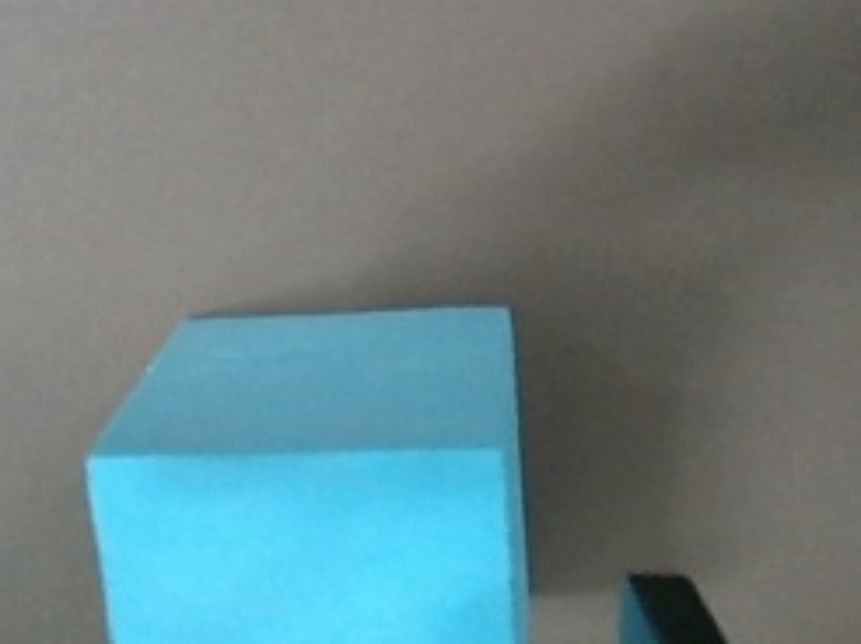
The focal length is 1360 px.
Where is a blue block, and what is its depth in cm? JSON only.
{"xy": [309, 477], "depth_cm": 19.4}
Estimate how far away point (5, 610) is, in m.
0.27
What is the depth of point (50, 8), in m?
0.24
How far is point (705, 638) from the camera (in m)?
0.13
